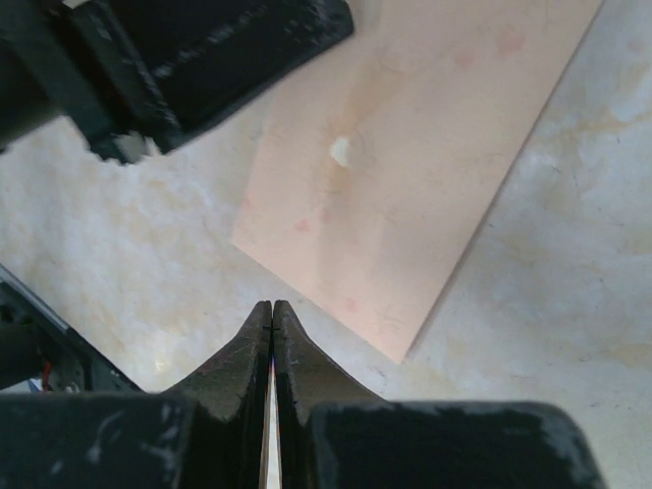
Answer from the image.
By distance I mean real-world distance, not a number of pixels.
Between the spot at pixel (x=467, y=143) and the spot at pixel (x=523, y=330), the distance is 7.4 cm.
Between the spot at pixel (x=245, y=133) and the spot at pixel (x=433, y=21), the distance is 10.7 cm.
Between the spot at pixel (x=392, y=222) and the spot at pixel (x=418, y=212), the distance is 1.2 cm.
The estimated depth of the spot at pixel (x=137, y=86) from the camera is 12.8 cm.
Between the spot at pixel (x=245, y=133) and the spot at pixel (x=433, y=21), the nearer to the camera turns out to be the spot at pixel (x=433, y=21).
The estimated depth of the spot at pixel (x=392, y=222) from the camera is 19.2 cm.
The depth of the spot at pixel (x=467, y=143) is 16.9 cm.
